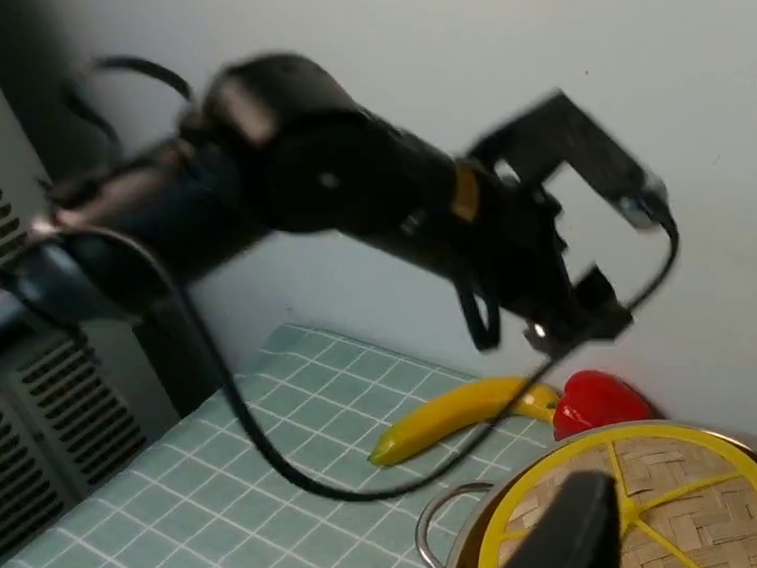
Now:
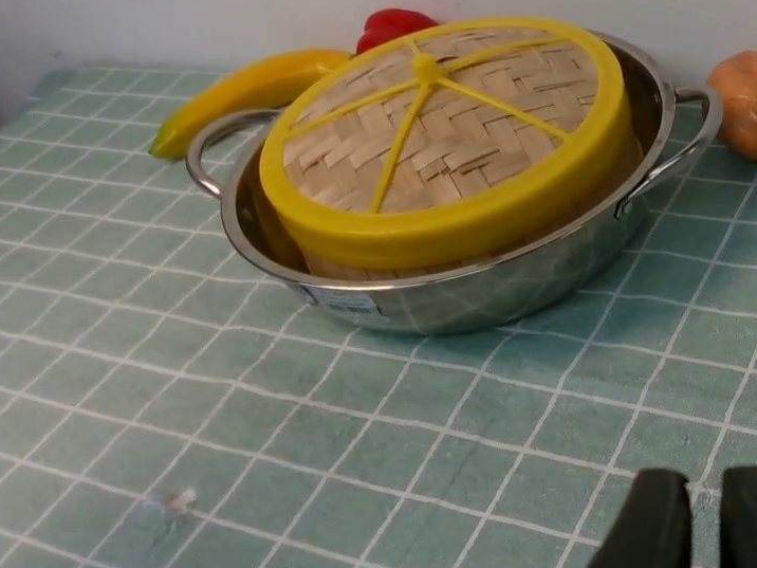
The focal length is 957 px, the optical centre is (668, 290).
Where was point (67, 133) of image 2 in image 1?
[295, 407]
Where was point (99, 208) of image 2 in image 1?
[321, 508]
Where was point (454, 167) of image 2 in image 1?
out of view
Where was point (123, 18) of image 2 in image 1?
[356, 308]
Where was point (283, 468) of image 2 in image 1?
out of view
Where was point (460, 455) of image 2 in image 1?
out of view
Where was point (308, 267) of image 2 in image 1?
out of view
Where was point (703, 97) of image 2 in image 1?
out of view
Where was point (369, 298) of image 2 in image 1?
out of view
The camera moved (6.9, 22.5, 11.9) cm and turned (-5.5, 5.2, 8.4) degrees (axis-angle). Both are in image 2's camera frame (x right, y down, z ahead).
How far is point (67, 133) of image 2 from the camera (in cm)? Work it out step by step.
Same point in image 1: (295, 407)
Lens distortion: small
Without the rotation = (295, 407) rotated by (5.5, -5.2, -8.4) degrees = (211, 379)
Shift in y = 379 − 133 = 246 px
Pixels from centre = 379 − 290 = 89 px
Depth = (focal length × move down − pixels from centre × move ahead) ÷ shift = (957 × 22.5 − 89 × 11.9) ÷ 246 = (21532.5 − 1059.1) ÷ 246 = 20473.4 ÷ 246 = 83.2 cm
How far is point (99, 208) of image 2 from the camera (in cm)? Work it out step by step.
Same point in image 1: (321, 508)
Lens distortion: small
Without the rotation = (321, 508) rotated by (5.5, -5.2, -8.4) degrees = (258, 475)
Shift in y = 475 − 208 = 267 px
Pixels from centre = 475 − 290 = 185 px
Depth = (focal length × move down − pixels from centre × move ahead) ÷ shift = (957 × 22.5 − 185 × 11.9) ÷ 267 = (21532.5 − 2201.5) ÷ 267 = 19331 ÷ 267 = 72.4 cm
